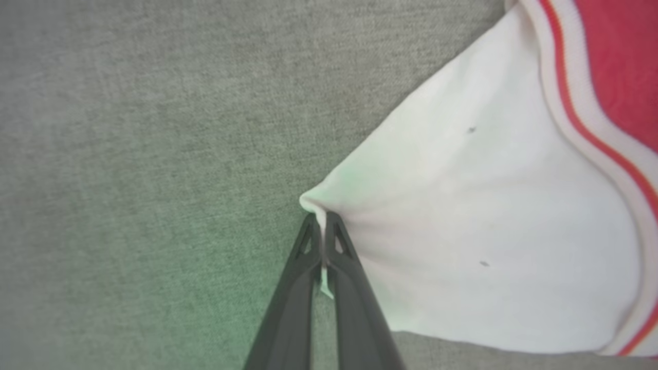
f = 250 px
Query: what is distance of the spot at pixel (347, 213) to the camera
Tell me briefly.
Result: 9.5 centimetres, roughly.
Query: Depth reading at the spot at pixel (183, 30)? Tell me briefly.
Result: It's about 8.2 centimetres away.
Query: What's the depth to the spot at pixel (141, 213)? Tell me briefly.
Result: It's about 8.8 centimetres away.
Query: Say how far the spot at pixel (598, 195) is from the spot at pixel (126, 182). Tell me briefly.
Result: About 17.8 centimetres.
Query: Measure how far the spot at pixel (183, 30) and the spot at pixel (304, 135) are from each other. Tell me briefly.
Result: Just about 5.3 centimetres.
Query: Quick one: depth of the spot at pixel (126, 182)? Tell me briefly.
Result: The depth is 8.7 centimetres.
